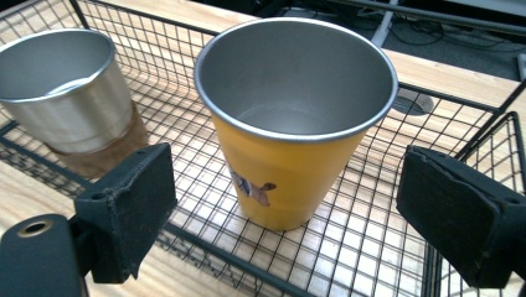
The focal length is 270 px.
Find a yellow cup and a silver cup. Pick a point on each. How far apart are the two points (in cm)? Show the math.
Yellow cup: pixel (292, 161), depth ≈ 10.5 cm
Silver cup: pixel (62, 103), depth ≈ 15.3 cm
Offset across the image ≈ 13.0 cm
Depth offset = 15.3 − 10.5 = 4.8 cm
Distance = √(offset across the image² + depth offset²) = √(13.0² + 4.8²) = 13.9 cm
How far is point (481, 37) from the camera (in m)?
1.562
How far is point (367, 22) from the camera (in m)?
1.649
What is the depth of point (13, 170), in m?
0.220
